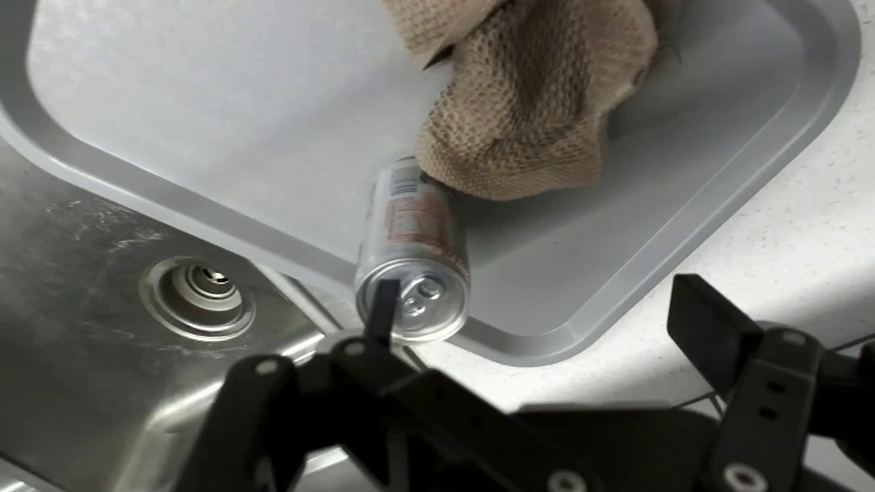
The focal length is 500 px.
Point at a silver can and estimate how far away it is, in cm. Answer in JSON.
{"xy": [416, 233], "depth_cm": 23.2}
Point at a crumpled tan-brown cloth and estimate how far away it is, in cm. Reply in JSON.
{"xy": [533, 102], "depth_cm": 24.8}
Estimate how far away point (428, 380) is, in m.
0.094
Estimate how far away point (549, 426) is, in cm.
9.0
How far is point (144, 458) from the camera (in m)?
0.578
